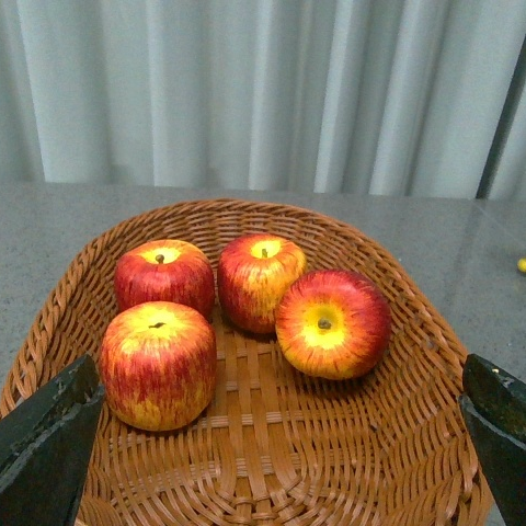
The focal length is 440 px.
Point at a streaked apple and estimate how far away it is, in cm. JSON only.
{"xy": [334, 318], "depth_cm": 25.9}
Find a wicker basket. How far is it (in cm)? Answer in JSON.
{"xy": [288, 448], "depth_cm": 25.0}
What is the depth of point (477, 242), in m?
0.521
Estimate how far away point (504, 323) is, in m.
0.381
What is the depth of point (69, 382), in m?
0.085
